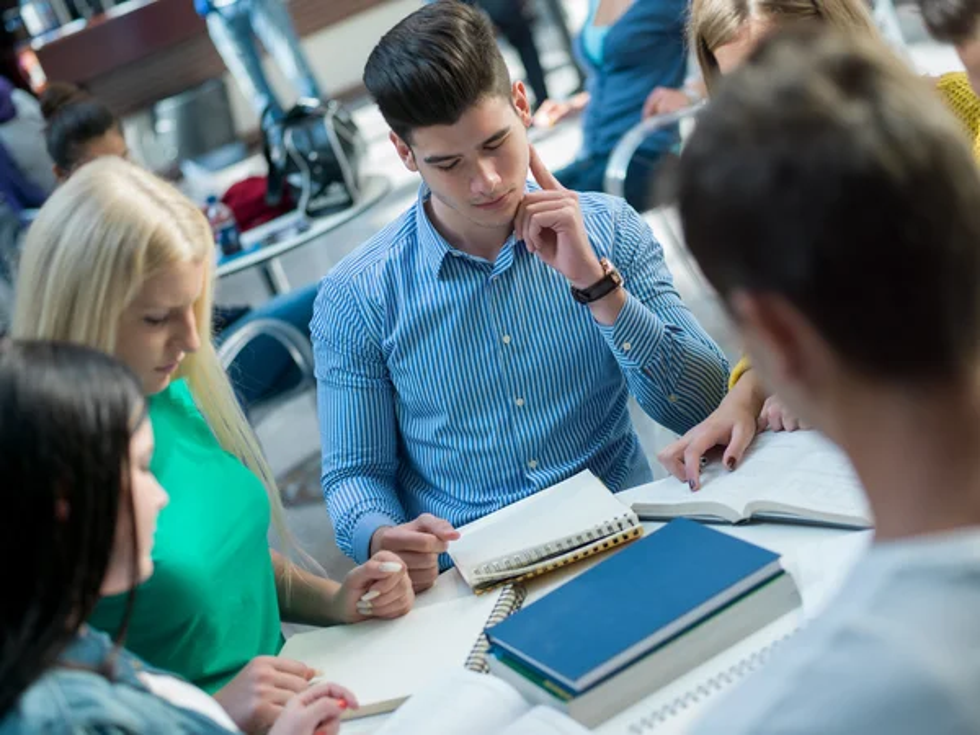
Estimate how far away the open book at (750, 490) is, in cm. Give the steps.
Opposite edges: (617, 495), (868, 506)
Real size ≈ 31.3 cm
Size in pixels = √((868 − 617)² + (506 − 495)²) = 251 px
Focal length ≈ 1220 px
Distance from the camera = focal length × real size / size in pixels = 1220 × 31.3 / 251 = 152.1 cm
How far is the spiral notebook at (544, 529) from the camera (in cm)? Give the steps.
Opposite edges: (459, 573), (620, 500)
Real size ≈ 22.1 cm
Size in pixels = √((620 − 459)² + (573 − 500)²) = 177 px
Distance from the camera = focal length × real size / size in pixels = 1220 × 22.1 / 177 = 152.3 cm
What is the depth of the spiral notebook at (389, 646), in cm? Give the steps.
Opposite edges: (282, 653), (525, 595)
Real size ≈ 30.2 cm
Size in pixels = √((525 − 282)² + (653 − 595)²) = 250 px
Distance from the camera = focal length × real size / size in pixels = 1220 × 30.2 / 250 = 147.4 cm
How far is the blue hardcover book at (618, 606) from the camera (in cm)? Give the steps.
Opposite edges: (517, 671), (743, 539)
Real size ≈ 26.2 cm
Size in pixels = √((743 − 517)² + (671 − 539)²) = 262 px
Distance from the camera = focal length × real size / size in pixels = 1220 × 26.2 / 262 = 122.0 cm
